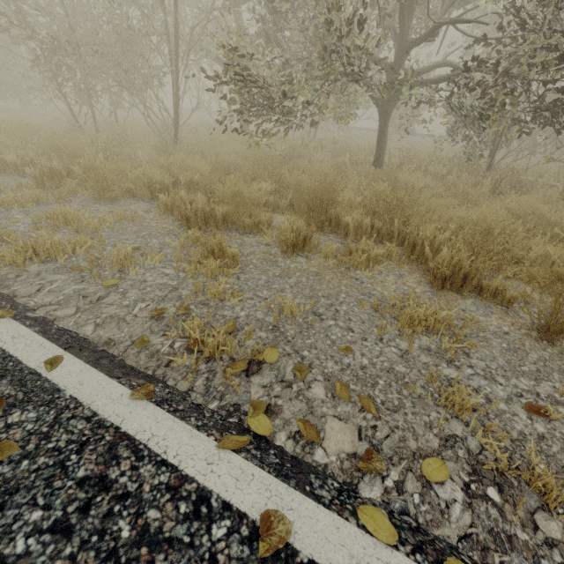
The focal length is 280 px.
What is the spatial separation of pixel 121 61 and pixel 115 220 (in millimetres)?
6946

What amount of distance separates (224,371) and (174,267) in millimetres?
1471

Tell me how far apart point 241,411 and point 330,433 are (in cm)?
47

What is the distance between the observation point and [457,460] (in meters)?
1.41

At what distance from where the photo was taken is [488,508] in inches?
48.0

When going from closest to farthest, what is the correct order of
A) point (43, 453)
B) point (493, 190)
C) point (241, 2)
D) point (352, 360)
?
point (43, 453)
point (352, 360)
point (493, 190)
point (241, 2)

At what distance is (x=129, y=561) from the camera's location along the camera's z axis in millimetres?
884

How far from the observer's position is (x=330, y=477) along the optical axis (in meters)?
1.26

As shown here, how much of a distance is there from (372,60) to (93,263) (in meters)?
8.18

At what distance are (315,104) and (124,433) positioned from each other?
7336 mm

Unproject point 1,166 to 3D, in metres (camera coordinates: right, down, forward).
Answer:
(-5.21, -2.15, 5.23)

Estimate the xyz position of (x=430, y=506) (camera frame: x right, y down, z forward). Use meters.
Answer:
(0.64, 0.96, 1.21)

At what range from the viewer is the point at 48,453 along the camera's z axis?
113 centimetres

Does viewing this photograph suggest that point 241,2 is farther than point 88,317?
Yes

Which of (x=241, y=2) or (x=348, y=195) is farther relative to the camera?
(x=241, y=2)

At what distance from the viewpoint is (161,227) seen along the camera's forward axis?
3.66 meters

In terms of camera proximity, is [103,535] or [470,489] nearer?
[103,535]

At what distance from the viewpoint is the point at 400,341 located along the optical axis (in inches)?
84.8

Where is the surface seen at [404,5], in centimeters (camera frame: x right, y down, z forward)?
(255, -578, 590)

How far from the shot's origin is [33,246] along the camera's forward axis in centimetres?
286

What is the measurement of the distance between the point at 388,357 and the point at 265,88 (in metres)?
4.35

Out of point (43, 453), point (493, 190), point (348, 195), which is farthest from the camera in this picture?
point (493, 190)

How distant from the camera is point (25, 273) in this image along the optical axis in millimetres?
2463
